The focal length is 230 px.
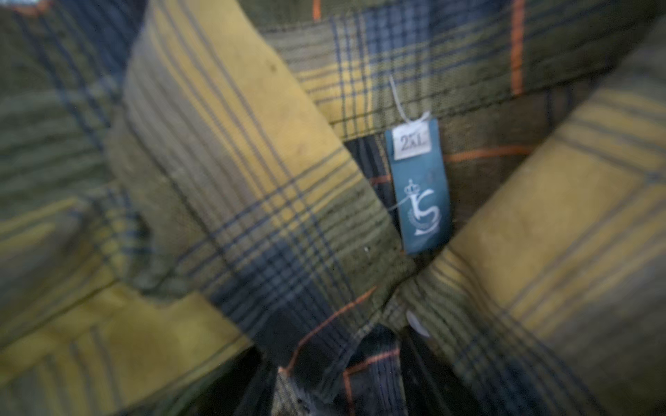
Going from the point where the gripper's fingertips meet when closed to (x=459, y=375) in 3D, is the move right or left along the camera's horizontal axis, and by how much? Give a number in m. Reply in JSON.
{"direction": "right", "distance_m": 0.037}

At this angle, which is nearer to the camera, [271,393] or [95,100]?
[95,100]

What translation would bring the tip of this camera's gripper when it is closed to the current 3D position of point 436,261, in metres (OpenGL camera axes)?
(0.037, 0.031, 0.009)

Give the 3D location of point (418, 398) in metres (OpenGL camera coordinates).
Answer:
(0.028, -0.061, -0.078)

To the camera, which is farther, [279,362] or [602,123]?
[279,362]

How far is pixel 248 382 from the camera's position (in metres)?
0.069

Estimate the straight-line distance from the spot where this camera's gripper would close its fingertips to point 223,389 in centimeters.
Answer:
4.4

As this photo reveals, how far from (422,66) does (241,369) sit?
0.105 meters

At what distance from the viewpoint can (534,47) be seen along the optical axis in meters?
0.064

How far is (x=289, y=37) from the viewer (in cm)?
7.1

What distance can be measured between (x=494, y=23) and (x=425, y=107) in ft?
0.086

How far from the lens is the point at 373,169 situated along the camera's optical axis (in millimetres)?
82

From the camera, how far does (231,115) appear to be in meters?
0.066

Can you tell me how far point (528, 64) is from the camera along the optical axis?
66mm

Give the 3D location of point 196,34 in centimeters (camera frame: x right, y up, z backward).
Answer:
(-3.7, 4.2, -6.1)

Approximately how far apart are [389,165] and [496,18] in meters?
0.048

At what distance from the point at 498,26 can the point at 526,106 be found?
0.89 inches

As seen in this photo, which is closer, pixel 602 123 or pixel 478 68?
pixel 602 123

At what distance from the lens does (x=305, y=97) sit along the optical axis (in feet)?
0.222

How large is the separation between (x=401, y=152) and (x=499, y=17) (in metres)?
0.043

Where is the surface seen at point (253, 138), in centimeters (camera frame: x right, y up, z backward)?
(-2.3, 1.8, -6.6)

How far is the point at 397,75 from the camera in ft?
0.248

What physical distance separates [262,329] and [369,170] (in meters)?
0.062

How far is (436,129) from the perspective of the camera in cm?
8.0
